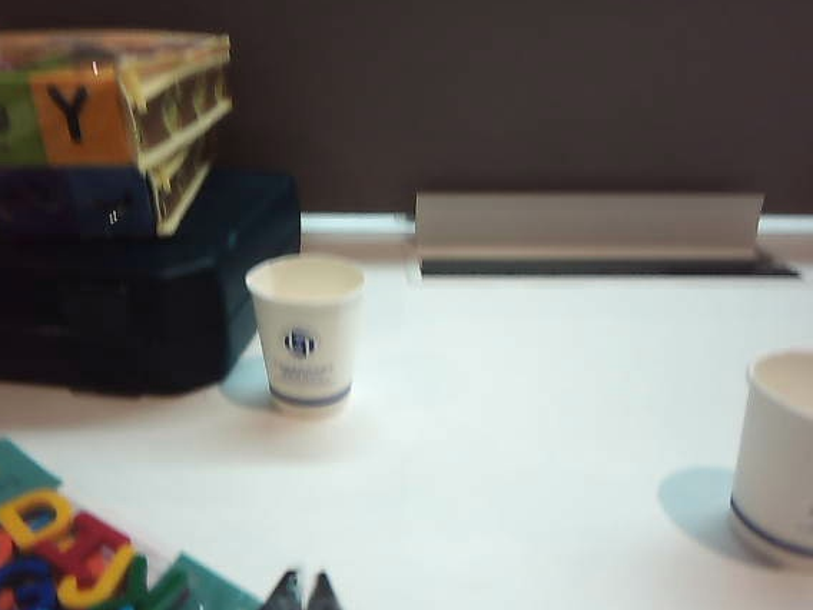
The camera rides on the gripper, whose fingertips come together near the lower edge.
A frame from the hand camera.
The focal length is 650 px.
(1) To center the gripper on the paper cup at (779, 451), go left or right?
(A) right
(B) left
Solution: (A) right
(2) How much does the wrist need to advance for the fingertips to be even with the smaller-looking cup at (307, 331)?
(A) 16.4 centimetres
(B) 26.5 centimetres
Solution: (B) 26.5 centimetres
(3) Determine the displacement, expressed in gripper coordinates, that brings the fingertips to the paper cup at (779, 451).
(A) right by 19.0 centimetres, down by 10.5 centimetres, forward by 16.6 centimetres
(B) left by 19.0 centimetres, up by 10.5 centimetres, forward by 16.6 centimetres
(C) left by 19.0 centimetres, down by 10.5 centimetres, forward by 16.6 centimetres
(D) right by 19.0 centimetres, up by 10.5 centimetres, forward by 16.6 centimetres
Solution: (A) right by 19.0 centimetres, down by 10.5 centimetres, forward by 16.6 centimetres
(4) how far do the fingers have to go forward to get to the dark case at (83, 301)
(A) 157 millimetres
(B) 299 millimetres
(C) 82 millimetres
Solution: (B) 299 millimetres
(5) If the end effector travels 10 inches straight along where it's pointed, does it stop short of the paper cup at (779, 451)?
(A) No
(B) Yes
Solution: (A) No
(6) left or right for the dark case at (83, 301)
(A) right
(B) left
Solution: (B) left
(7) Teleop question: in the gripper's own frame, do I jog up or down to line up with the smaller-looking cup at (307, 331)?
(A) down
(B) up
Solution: (A) down
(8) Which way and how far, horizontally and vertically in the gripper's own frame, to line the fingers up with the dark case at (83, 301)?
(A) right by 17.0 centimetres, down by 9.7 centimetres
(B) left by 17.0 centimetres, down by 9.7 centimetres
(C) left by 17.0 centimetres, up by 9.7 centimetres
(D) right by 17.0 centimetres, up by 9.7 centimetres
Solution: (B) left by 17.0 centimetres, down by 9.7 centimetres
